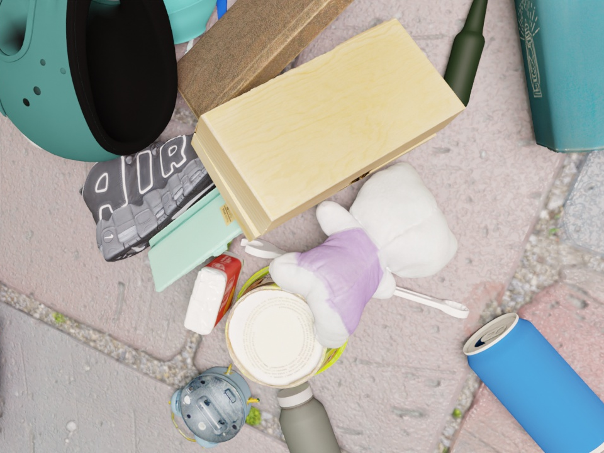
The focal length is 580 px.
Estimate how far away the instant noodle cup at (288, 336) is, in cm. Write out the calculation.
Edge pixels: (243, 285), (326, 369)
Actual span ≈ 14.1 cm
Apparent span = √((326 − 243)² + (369 − 285)²) = 118 px
Depth = focal length × actual span ÷ apparent span = 580 × 14.1 ÷ 118 = 69.3 cm
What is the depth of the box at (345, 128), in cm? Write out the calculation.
Edge pixels: (216, 185), (430, 62)
Actual span ≈ 25.4 cm
Apparent span = √((430 − 216)² + (185 − 62)²) = 247 px
Depth = focal length × actual span ÷ apparent span = 580 × 25.4 ÷ 247 = 59.6 cm
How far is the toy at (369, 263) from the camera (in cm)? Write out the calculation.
Edge pixels: (281, 288), (422, 180)
Actual span ≈ 19.0 cm
Apparent span = √((422 − 281)² + (288 − 180)²) = 178 px
Depth = focal length × actual span ÷ apparent span = 580 × 19.0 ÷ 178 = 61.9 cm
